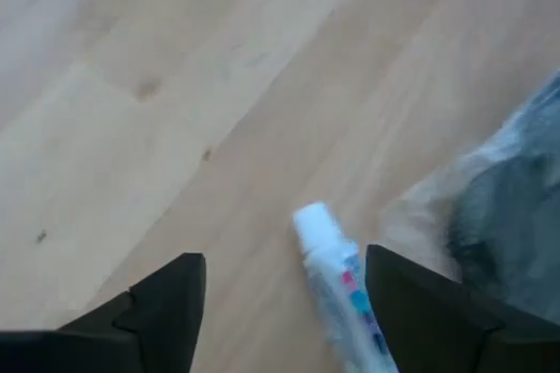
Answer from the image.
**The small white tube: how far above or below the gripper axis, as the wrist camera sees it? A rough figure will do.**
2 cm down

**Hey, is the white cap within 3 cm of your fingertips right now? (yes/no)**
no

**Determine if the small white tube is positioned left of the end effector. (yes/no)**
no

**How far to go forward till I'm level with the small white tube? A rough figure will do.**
~2 cm

